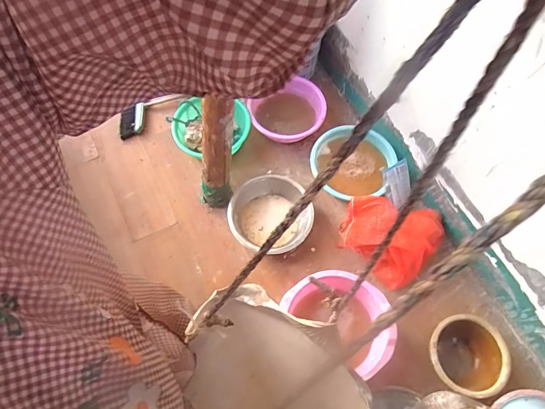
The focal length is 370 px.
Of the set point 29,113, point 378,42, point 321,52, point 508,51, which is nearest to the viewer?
point 508,51

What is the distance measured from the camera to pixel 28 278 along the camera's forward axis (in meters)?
0.231

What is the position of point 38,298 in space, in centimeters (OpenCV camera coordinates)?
(-15.4, 6.2, 24.4)

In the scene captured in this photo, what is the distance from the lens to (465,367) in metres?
1.378

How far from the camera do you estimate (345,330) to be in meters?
1.385

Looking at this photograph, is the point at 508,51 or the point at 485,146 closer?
the point at 508,51

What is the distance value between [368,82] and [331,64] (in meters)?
0.250

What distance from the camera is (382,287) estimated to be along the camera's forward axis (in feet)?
4.792

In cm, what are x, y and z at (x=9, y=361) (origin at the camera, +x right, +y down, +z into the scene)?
(-15.5, 9.3, 21.8)

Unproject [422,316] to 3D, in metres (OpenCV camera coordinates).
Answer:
(0.620, 0.463, 1.519)

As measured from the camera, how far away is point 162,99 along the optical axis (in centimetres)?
183.2

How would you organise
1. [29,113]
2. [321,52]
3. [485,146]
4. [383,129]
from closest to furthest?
[29,113] < [485,146] < [383,129] < [321,52]

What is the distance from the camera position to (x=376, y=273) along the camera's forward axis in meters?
1.456

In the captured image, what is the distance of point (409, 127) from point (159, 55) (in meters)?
1.504

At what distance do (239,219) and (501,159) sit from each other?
0.993 m

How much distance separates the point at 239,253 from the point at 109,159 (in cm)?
75.1

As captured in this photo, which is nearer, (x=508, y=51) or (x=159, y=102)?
(x=508, y=51)

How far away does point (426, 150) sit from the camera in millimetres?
1569

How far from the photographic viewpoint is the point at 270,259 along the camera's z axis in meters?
1.597

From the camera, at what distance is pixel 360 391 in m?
0.662

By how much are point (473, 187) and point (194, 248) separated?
1113mm

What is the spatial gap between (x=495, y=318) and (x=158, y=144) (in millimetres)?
1638

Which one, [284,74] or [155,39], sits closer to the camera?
[284,74]
